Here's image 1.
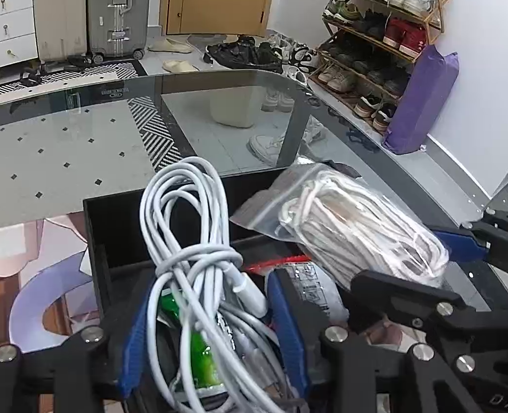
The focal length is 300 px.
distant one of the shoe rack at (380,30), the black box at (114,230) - the shoe rack
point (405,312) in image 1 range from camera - 4 inches
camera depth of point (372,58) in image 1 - 57 inches
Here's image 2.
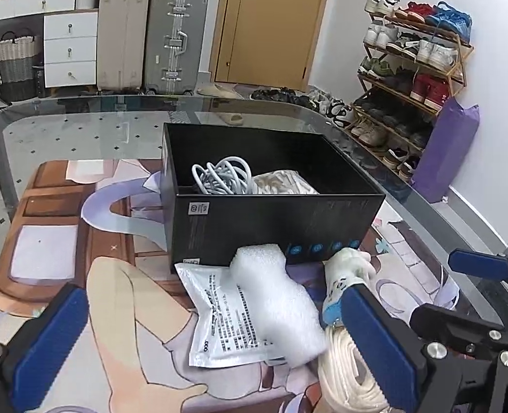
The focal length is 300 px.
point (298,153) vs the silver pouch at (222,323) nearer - the silver pouch at (222,323)
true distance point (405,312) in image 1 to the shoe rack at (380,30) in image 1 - 65 inches
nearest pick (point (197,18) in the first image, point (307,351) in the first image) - point (307,351) in the first image
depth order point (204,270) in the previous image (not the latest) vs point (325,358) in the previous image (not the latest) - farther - point (204,270) in the previous image (not the latest)
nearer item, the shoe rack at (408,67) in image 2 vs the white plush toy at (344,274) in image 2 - the white plush toy
